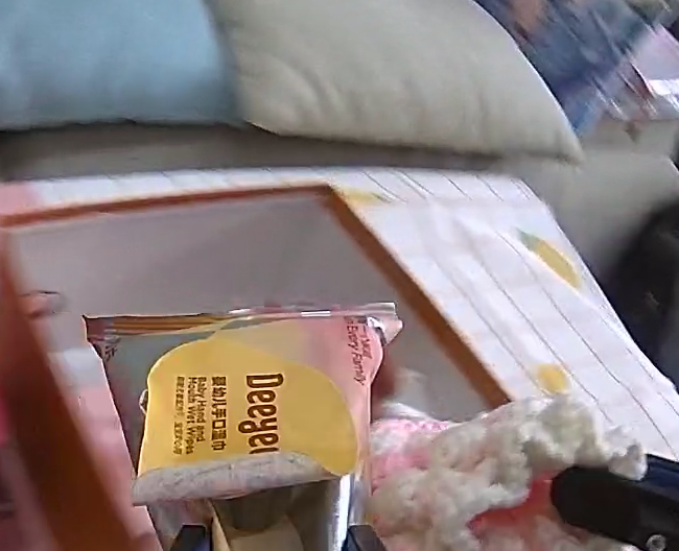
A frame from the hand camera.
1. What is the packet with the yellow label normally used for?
Wiping a baby's hands and mouth.
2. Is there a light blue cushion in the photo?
Yes, there is a light blue cushion at the top left.
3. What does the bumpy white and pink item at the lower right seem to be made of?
It seems to be made of soft, chunky yarn.
4. How far does the camera sit from the open orange-rimmed box @ [178, 226]?
0.441 m
